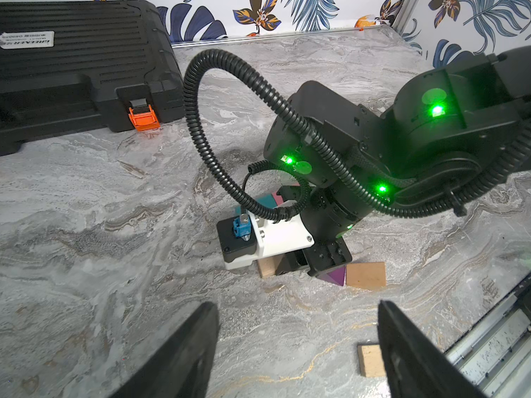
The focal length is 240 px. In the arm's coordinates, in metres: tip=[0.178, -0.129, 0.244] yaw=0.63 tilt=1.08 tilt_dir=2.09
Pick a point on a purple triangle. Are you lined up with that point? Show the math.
Purple triangle: at (338, 280)
Going straight down, the gripper lands at: (262, 342)
Gap right in the picture ≈ 0.099 m
Gap up in the picture ≈ 0.069 m
Picture right, in the arm's axes = (cos(yaw), sin(yaw)) = (cos(0.63), sin(0.63)) = (0.808, 0.589)
Picture up, in the arm's axes = (-sin(yaw), cos(yaw)) = (-0.589, 0.808)
Move = gap right * picture right + gap up * picture up = 0.099 * (0.808, 0.589) + 0.069 * (-0.589, 0.808) = (0.039, 0.114) m
Target = tip + move = (0.178, -0.129) + (0.039, 0.114) = (0.217, -0.015) m
Length of the move = sqrt(0.039^2 + 0.114^2) = 0.120 m
Lined up (within 0.02 m)? 0.120 >= 0.02, so no
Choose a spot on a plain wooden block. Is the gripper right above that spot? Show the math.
Plain wooden block: at (371, 359)
Going straight down, the gripper lands at: (262, 342)
Gap right in the picture ≈ 0.135 m
Gap up in the picture ≈ -0.017 m
Picture right, in the arm's axes = (cos(yaw), sin(yaw)) = (cos(0.63), sin(0.63)) = (0.808, 0.589)
Picture up, in the arm's axes = (-sin(yaw), cos(yaw)) = (-0.589, 0.808)
Move = gap right * picture right + gap up * picture up = 0.135 * (0.808, 0.589) + (-0.017) * (-0.589, 0.808) = (0.119, 0.066) m
Target = tip + move = (0.178, -0.129) + (0.119, 0.066) = (0.297, -0.063) m
Length of the move = sqrt(0.119^2 + 0.066^2) = 0.136 m
Lined up (within 0.02 m)? 0.136 >= 0.02, so no
